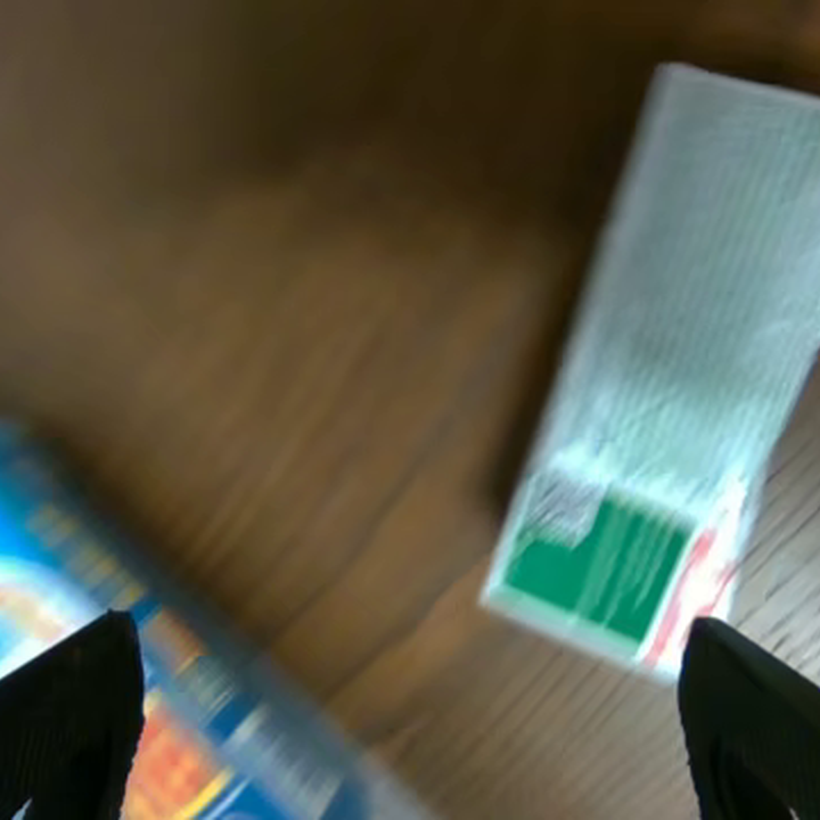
Prompt: Which way should I jog the tool to line it up with the green-white packet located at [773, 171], left or right?
Response: right

Prompt: Distance the end effector must still advance to draw level with the green-white packet? Give it in centimetres.
Response: 7.1

Prompt: How much should the hand move up or down, in its own frame, to line up with the green-white packet? Give it in centimetres. Positive means down.
Response: -5.4

